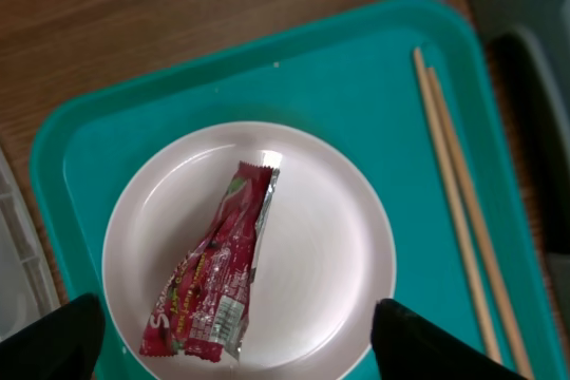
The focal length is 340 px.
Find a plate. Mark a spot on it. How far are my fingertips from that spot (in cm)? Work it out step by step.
Where the fingertips would meet: pixel (236, 312), depth ≈ 9.5 cm
Plate: pixel (326, 265), depth ≈ 23.3 cm
Ahead = object depth - fingertip depth = 23.3 - 9.5 = 13.8 cm
Right of the fingertips ≈ 6.0 cm
Down from the fingertips ≈ 1.7 cm
Total distance = √(ahead² + right² + down²) = √(13.8² + 6.0² + 1.7²) = 15.1 cm
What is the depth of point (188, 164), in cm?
22.0
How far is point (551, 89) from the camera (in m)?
0.20
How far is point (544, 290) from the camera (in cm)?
22.8
